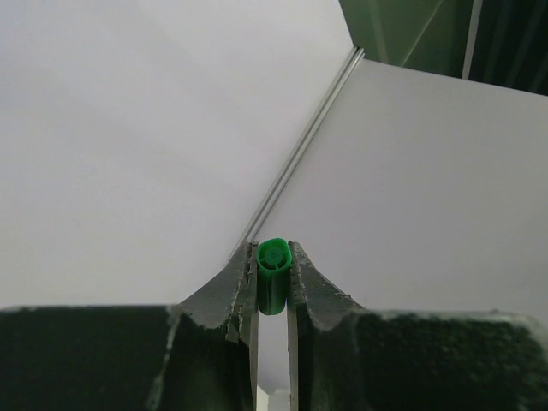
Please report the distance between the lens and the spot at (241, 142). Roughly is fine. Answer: It's roughly 0.78 metres from the lens.
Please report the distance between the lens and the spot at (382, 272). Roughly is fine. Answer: It's roughly 0.80 metres from the lens.
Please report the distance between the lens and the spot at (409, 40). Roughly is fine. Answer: It's roughly 1.89 metres from the lens.
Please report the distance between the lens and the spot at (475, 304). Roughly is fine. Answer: It's roughly 0.70 metres from the lens.
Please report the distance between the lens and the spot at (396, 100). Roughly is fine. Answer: It's roughly 0.89 metres from the lens.
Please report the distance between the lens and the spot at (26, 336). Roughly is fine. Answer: It's roughly 0.03 metres from the lens.
